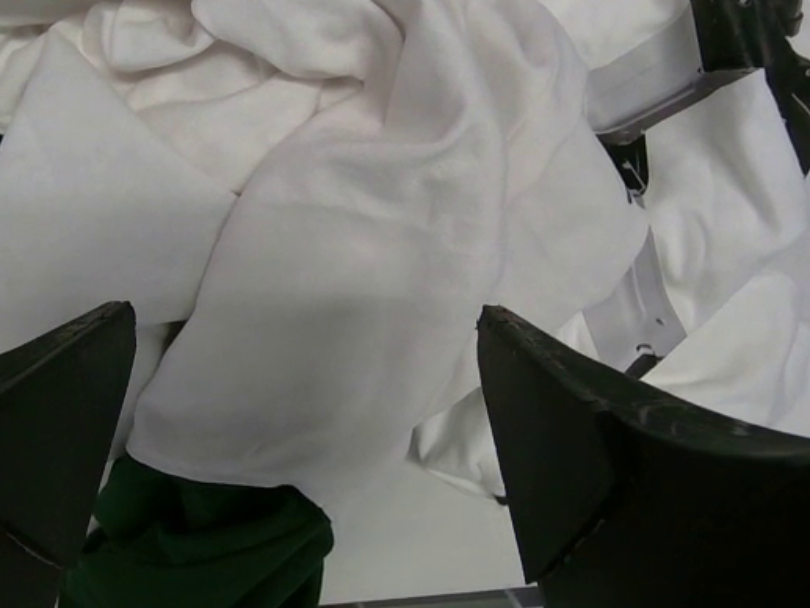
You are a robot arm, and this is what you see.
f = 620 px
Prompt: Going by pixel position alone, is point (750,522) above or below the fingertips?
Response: below

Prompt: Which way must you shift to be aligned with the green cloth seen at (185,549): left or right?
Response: left

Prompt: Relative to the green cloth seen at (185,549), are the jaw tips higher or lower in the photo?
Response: higher

